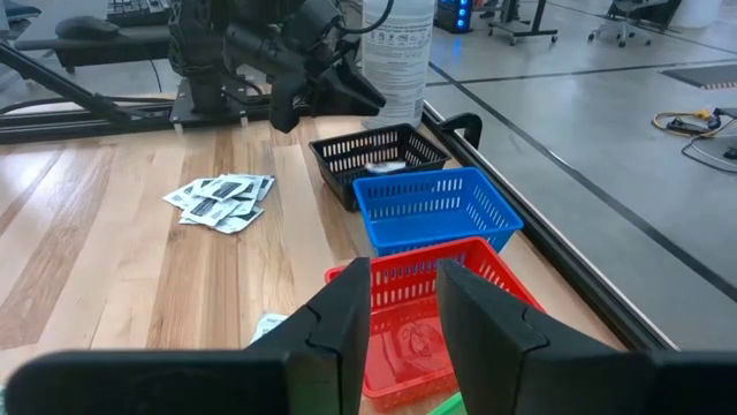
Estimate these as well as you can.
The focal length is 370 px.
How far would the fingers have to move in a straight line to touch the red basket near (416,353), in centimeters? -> 23.0 centimeters from the fingertips.
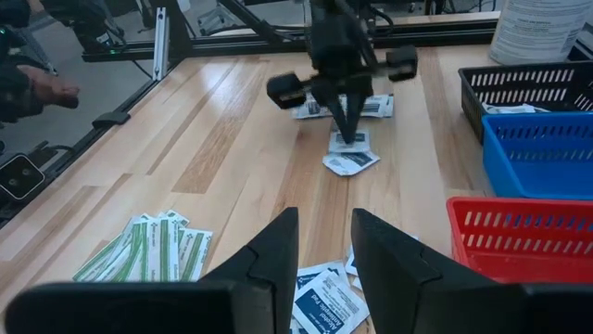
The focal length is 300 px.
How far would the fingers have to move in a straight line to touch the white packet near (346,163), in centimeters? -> 25.4 centimeters from the fingertips.
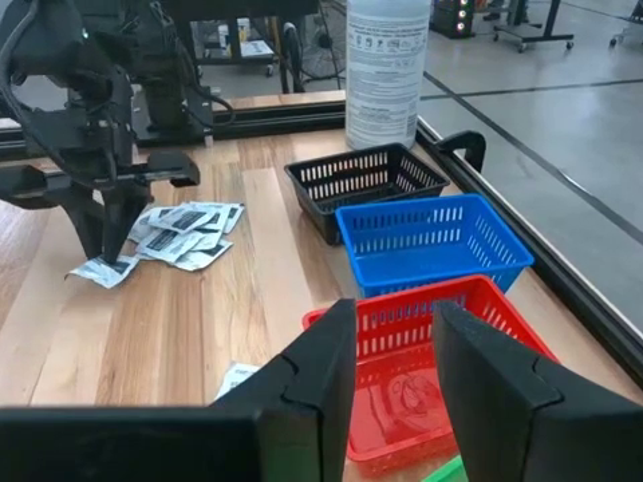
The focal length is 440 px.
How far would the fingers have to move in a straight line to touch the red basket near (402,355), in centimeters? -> 25.2 centimeters from the fingertips.
